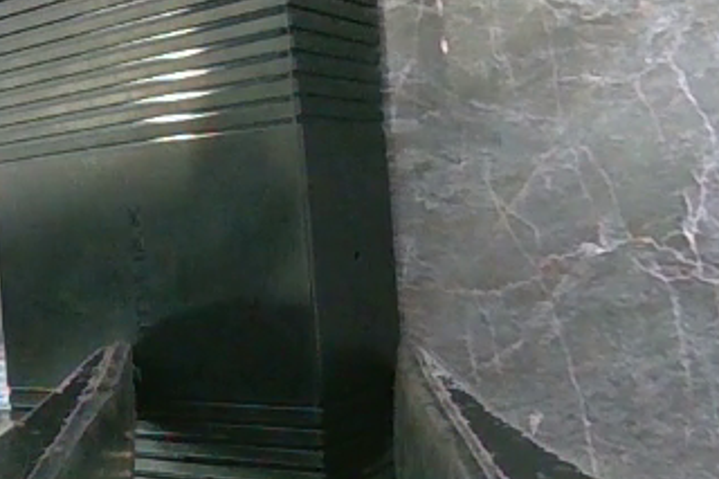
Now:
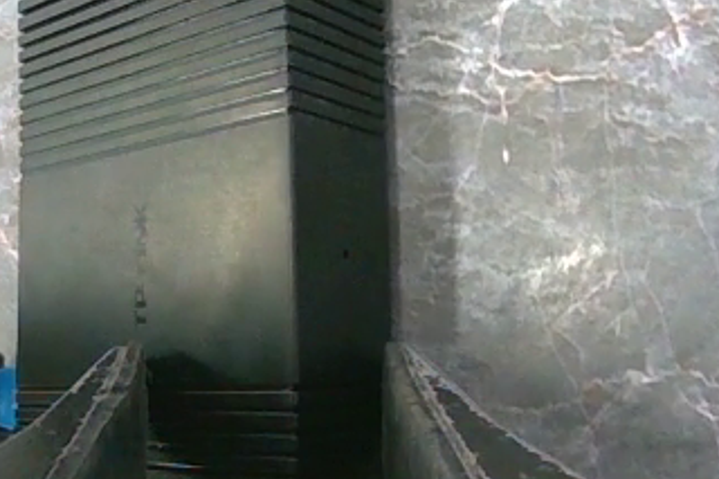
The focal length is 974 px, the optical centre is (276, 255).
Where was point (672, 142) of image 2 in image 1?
[608, 19]
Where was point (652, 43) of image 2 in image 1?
out of view
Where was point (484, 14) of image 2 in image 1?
out of view
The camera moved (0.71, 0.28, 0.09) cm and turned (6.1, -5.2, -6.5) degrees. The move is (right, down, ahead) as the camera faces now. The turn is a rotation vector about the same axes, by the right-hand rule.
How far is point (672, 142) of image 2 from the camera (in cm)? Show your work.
In image 1: (608, 19)
Lens distortion: small
Without the rotation = (608, 19) rotated by (-6.1, 5.2, 6.5) degrees = (722, 164)
Parallax in x = 722 - 672 = 50 px
Pixels from centre = 722 - 276 = 446 px
Depth = (focal length * move right - pixels from centre * move ahead) / parallax = (974 * 0.71 - 446 * 0.09) / 50 = (691.54 - 40.14) / 50 = 651.4 / 50 = 13.0 cm
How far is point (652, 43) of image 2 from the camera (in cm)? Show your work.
In image 1: out of view, so can't triangulate
Estimated depth ~ 13.3 cm
